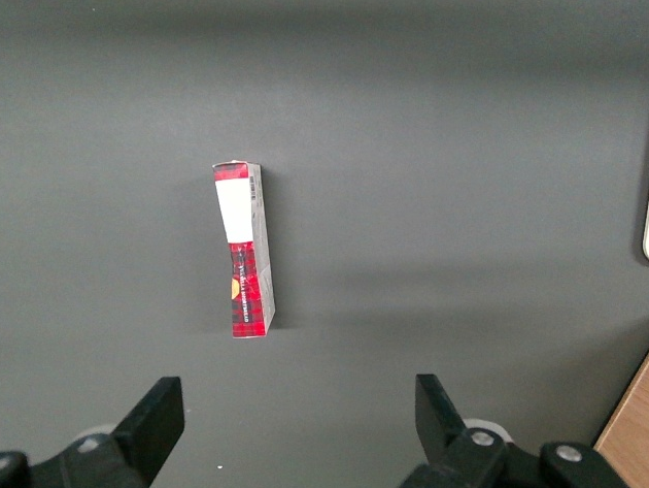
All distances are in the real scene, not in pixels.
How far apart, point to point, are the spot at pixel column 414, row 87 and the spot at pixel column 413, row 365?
Around 381 millimeters.
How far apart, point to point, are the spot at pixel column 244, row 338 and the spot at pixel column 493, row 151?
Around 418 millimeters.
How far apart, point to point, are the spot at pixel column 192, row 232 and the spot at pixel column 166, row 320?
Around 133 millimeters.
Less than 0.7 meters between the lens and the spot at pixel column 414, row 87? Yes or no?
yes
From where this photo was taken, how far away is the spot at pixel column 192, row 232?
About 539 millimeters.
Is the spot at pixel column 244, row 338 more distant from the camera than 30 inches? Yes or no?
no
